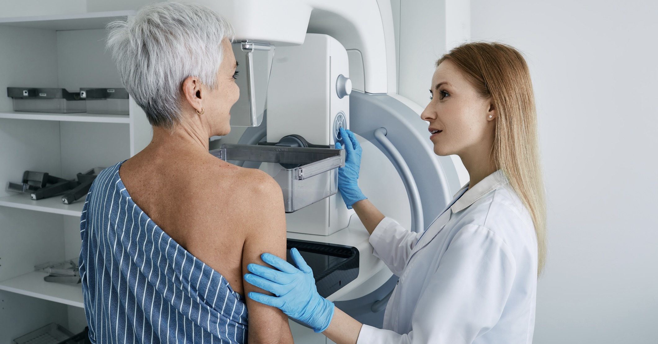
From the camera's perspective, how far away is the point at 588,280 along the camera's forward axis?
6.14 ft

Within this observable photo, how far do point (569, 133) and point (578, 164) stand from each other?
0.13m

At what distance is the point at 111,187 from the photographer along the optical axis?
36.4 inches

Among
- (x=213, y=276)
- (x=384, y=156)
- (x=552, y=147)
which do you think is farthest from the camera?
(x=552, y=147)

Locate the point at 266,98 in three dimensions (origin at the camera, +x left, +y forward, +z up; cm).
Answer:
(20, 146, 24)

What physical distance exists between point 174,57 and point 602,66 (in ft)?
5.40

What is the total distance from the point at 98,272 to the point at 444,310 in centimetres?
73

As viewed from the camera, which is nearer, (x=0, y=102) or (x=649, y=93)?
(x=649, y=93)

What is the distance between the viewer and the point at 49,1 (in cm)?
237

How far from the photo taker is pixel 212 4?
3.49 feet

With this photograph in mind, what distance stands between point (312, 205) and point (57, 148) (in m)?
1.80

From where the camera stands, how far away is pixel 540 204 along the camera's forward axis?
1.12 metres

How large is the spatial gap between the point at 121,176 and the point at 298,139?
2.08 feet

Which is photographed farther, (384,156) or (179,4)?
(384,156)

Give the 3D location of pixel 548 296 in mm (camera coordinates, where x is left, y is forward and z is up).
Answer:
(-944, 1950, -536)

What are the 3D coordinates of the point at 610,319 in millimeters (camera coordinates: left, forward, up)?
(-1144, 1848, -599)

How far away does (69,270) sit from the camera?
91.0 inches

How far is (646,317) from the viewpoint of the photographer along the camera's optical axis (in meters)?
1.79

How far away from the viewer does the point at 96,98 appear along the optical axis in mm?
2133

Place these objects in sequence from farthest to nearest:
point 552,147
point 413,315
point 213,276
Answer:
point 552,147 > point 413,315 > point 213,276

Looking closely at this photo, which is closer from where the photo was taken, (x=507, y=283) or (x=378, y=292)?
(x=507, y=283)

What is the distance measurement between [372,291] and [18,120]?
6.59 ft

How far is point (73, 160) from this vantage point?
8.28ft
